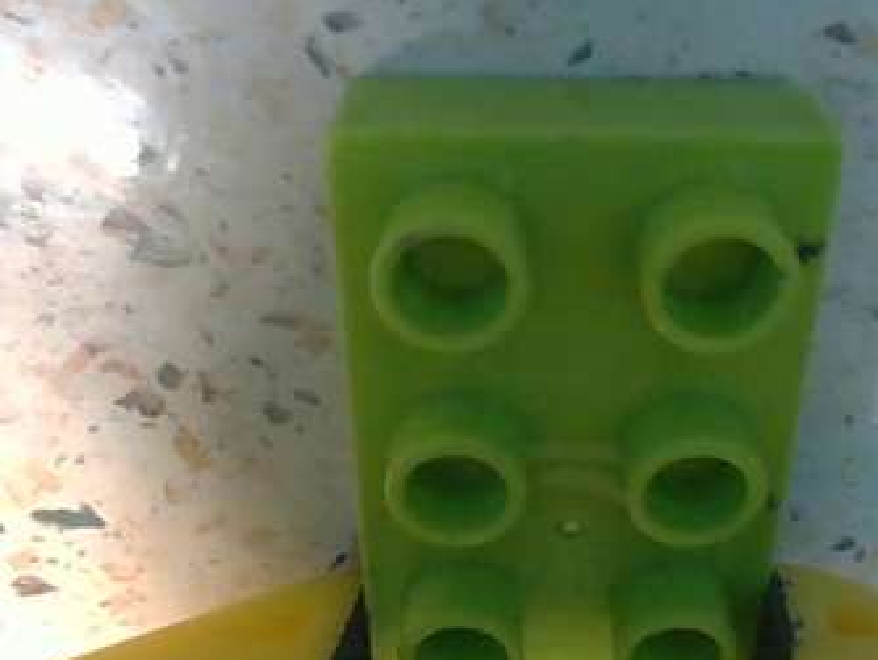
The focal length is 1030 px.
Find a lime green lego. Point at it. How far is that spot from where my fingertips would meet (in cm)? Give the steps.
Where the fingertips would meet: pixel (560, 621), depth ~ 9.3 cm
Lime green lego: pixel (579, 261), depth ~ 6.6 cm
Forward = object depth - fingertip depth = 6.6 - 9.3 = -2.7 cm
Right of the fingertips ~ 0.1 cm
Down from the fingertips ~ -3.3 cm
Straight-line distance = sqrt(forward**2 + right**2 + down**2) = sqrt((-2.7)**2 + 0.1**2 + (-3.3)**2) = 4.3 cm
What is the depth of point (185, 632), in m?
0.074
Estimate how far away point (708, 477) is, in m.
0.074
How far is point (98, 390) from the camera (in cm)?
7.9
